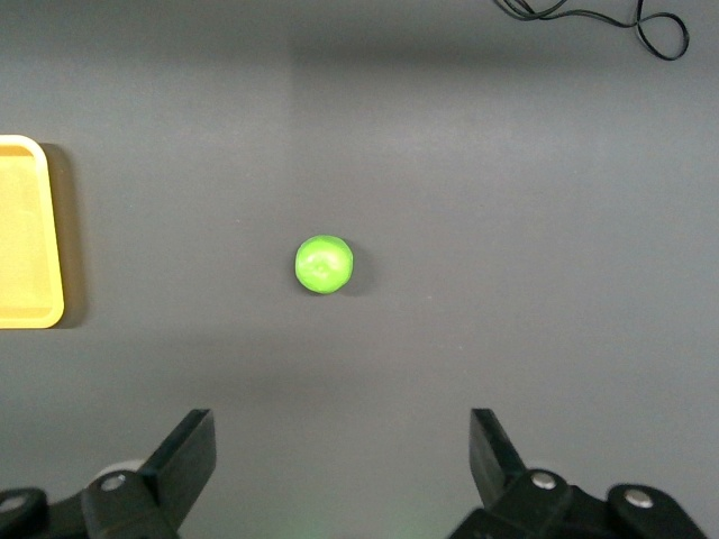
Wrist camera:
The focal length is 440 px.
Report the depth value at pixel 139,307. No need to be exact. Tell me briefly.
The depth is 25 inches.
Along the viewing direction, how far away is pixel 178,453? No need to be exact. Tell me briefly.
Looks like 5 inches.
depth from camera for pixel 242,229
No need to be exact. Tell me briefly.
The depth is 24 inches.
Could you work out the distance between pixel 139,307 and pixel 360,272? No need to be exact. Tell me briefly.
I'd say 13 inches.
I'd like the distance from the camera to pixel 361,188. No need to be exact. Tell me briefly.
About 24 inches.
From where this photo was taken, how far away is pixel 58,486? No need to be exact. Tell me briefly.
Maybe 27 inches.
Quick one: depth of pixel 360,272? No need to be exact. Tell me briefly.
Looks like 25 inches.
